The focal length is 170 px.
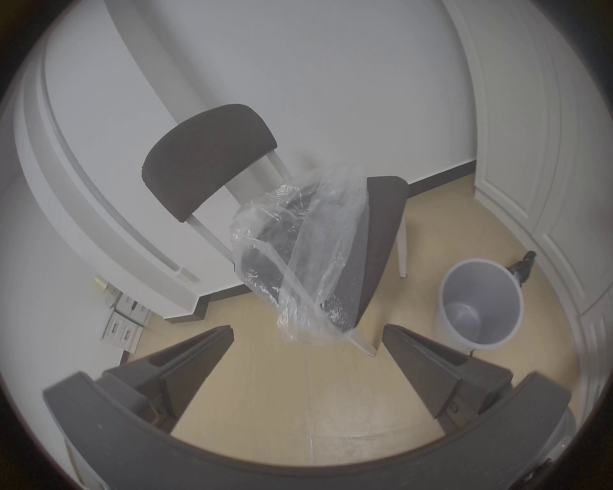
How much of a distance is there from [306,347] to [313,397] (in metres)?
0.196

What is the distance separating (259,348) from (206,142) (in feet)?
2.738

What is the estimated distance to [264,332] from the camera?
74.5 centimetres

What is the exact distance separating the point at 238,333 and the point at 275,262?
0.794 metres

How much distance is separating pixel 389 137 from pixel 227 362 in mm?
1399

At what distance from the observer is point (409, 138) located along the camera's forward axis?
64.9cm

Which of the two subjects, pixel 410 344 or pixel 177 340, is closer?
pixel 410 344

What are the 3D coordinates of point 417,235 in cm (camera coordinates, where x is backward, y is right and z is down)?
(-70.4, 53.6, -4.7)

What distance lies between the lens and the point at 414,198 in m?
0.856

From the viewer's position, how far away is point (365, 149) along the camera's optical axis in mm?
701

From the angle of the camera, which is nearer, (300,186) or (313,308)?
(313,308)

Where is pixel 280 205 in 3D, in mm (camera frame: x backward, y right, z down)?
(-345, -55, -86)

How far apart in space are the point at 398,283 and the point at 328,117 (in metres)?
0.763

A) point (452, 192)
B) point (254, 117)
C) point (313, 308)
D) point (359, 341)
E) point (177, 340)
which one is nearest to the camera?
point (313, 308)

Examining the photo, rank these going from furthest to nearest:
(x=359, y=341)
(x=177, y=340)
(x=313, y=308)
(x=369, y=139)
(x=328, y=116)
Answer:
(x=177, y=340) > (x=369, y=139) > (x=328, y=116) > (x=359, y=341) > (x=313, y=308)

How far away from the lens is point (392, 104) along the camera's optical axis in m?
0.545

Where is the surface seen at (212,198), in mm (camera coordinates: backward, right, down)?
(-543, -342, -173)

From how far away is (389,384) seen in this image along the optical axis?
393mm

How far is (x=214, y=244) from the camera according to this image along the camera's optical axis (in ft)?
1.356

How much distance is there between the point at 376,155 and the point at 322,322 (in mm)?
836

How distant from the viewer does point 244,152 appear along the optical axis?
16.15 inches

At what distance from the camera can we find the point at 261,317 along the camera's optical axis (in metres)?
0.816

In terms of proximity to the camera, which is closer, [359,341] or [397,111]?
[359,341]
